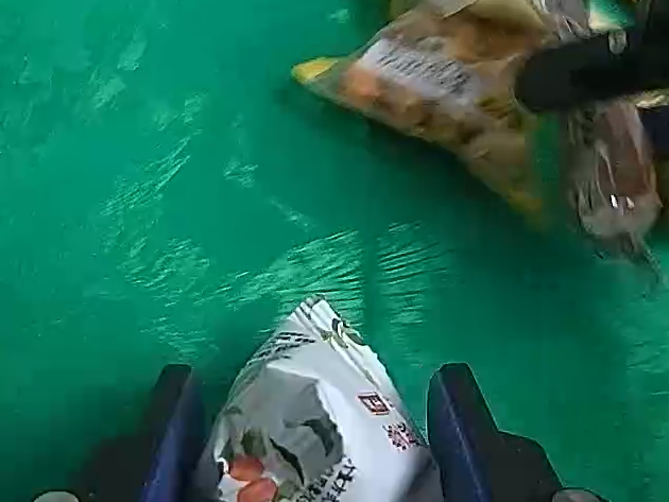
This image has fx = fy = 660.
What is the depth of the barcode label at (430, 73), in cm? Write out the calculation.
Real size ≈ 4.0 cm
Endpoints: (369, 45), (480, 96)
Size in pixels = √((480 − 369)² + (96 − 45)²) = 122 px
Distance = focal length × real size / size in pixels = 660 × 4.0 / 122 = 21.6 cm
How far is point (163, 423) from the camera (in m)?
0.09
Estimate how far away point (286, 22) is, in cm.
23.9
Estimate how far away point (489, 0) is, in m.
0.21
